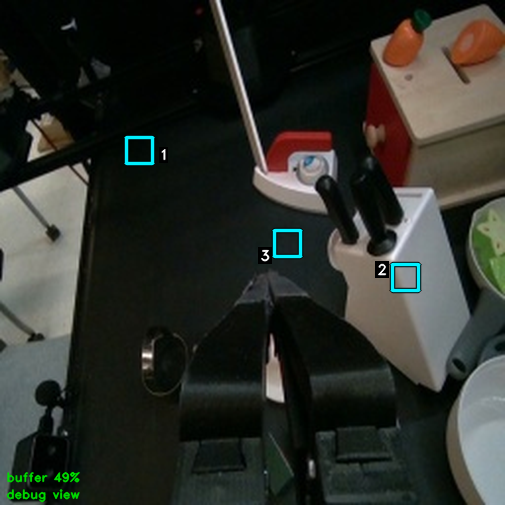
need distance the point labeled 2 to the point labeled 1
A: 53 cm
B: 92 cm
A

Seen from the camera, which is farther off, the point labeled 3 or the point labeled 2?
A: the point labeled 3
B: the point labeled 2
A

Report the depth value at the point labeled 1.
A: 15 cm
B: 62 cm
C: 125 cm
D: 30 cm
B

